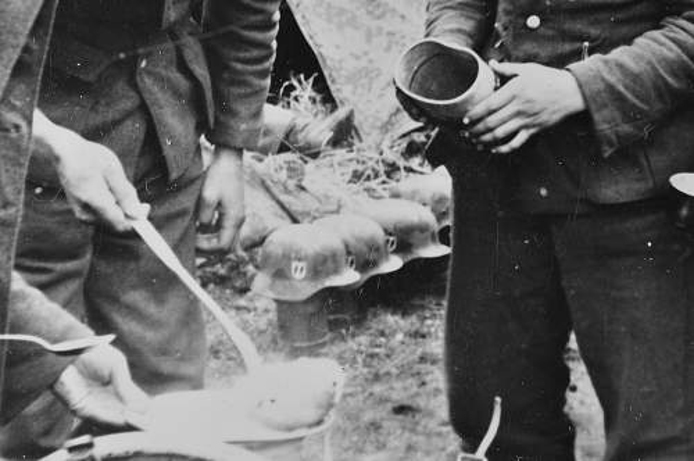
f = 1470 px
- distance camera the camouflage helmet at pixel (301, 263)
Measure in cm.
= 420.3
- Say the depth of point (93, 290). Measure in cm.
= 301.2
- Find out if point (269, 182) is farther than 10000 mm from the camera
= no
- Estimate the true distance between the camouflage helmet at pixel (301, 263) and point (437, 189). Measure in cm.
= 82.3
